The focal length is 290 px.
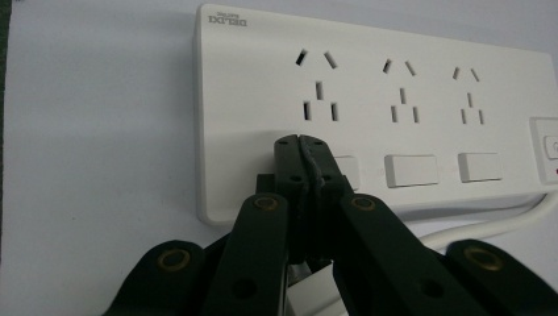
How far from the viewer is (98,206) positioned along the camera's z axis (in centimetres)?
11.3

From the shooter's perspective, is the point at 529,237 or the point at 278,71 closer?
the point at 278,71

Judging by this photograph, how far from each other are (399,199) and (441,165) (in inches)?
1.21

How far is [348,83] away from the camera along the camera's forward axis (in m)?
0.127

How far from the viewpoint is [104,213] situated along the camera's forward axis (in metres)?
0.113

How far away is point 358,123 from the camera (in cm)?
12.6

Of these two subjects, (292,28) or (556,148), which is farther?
(556,148)

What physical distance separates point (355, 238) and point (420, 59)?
11.6 centimetres

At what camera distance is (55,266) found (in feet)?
0.347

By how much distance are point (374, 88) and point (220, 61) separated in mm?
70

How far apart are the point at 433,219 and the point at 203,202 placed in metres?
0.130

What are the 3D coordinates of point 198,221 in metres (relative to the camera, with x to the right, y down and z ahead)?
(-0.035, 0.027, 0.123)

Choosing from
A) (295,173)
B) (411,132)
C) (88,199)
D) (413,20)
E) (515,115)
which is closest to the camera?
(295,173)

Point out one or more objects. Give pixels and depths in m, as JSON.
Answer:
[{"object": "strip", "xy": [407, 92], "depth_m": 0.137}]

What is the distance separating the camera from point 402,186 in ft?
0.420

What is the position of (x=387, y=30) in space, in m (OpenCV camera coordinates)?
(0.053, -0.062, 0.138)

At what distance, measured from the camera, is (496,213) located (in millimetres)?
177

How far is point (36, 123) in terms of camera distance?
0.110 meters
